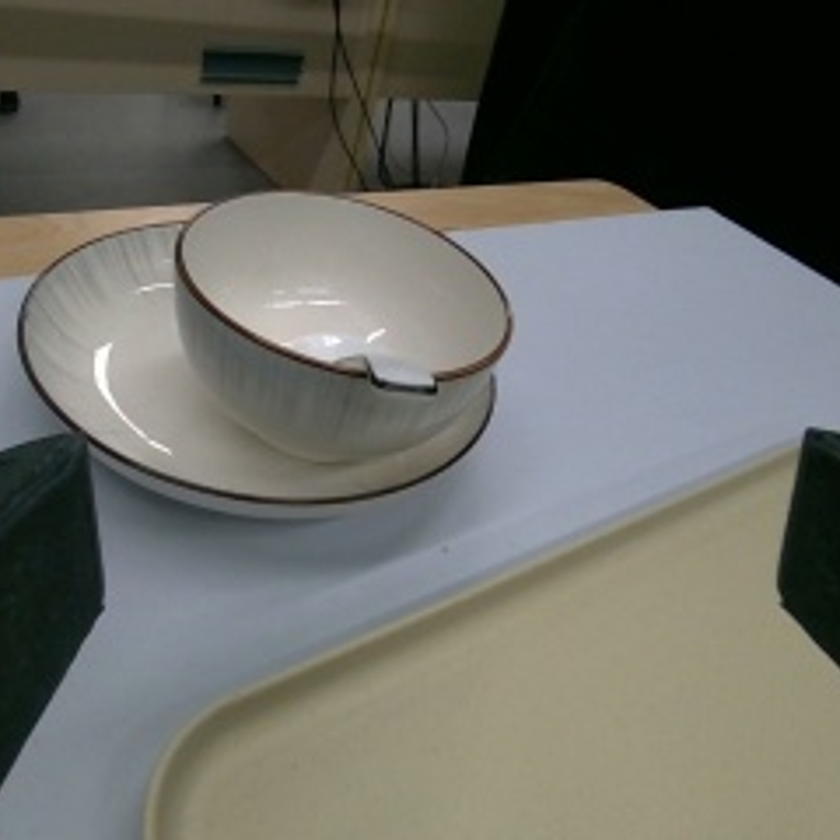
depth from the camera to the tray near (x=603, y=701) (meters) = 0.232
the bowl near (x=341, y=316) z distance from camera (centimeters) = 29.9
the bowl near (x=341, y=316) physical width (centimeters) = 10.8
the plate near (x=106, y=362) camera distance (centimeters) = 28.9
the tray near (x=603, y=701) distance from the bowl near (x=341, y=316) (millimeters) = 165
